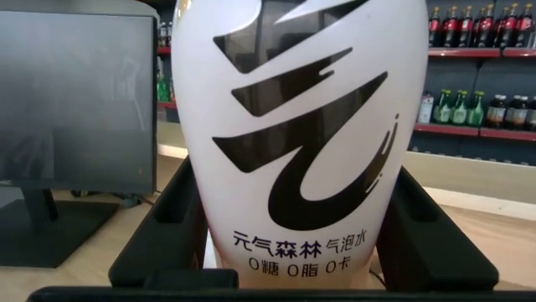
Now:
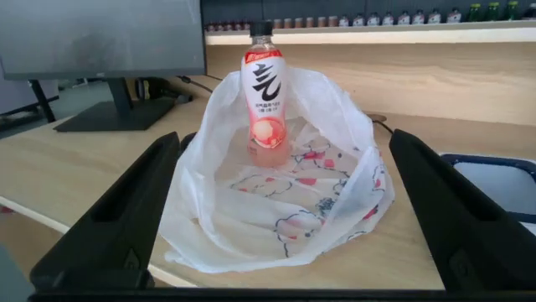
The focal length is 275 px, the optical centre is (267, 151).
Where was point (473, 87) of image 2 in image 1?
[514, 240]
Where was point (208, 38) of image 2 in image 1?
[161, 147]
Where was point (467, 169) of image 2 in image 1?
out of view
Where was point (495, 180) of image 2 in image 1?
out of view
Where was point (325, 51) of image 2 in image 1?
hidden
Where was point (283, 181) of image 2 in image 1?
out of view
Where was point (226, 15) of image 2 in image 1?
hidden
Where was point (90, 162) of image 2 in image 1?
out of view
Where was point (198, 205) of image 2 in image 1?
out of view
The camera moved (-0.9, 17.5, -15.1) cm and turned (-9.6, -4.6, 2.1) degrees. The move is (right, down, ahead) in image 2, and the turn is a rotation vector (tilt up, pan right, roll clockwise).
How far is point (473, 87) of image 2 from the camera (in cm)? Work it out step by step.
Same point in image 1: (514, 240)
Lens distortion: small
Without the rotation = (514, 240) rotated by (9.6, 4.6, -2.1) degrees = (549, 187)
Disparity in y = 187 − 87 = 100 px
Pixels from centre = 187 − 151 = 36 px
Depth = (focal length × move down − pixels from centre × move ahead) / disparity = (275 × 17.5 − 36 × (-15.1)) / 100 = (4812.5 − (-543.6)) / 100 = 5356.1 / 100 = 53.6 cm
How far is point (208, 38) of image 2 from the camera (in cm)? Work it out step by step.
Same point in image 1: (161, 147)
Lens distortion: small
Without the rotation = (161, 147) rotated by (9.6, 4.6, -2.1) degrees = (183, 105)
Disparity in y = 105 − 38 = 67 px
Pixels from centre = 105 − 151 = -46 px
Depth = (focal length × move down − pixels from centre × move ahead) / disparity = (275 × 17.5 − (-46) × (-15.1)) / 67 = (4812.5 − 694.6) / 67 = 4117.9 / 67 = 61.5 cm
